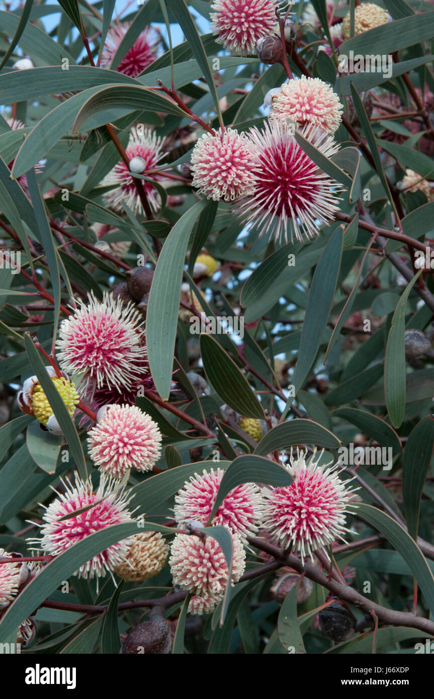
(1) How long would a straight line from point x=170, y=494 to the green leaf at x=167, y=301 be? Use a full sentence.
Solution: The direct distance between point x=170, y=494 and the green leaf at x=167, y=301 works out to 10.3 cm.
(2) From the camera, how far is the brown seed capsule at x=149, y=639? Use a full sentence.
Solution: The brown seed capsule at x=149, y=639 lies at roughly 45.8 cm from the camera.
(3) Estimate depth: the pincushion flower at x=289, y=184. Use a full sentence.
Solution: The pincushion flower at x=289, y=184 is at a depth of 46.0 cm.
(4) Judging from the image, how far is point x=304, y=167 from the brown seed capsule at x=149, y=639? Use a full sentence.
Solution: Between point x=304, y=167 and the brown seed capsule at x=149, y=639, the distance is 26.5 cm.
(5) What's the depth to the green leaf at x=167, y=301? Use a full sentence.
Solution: The range from the camera to the green leaf at x=167, y=301 is 43.2 cm.
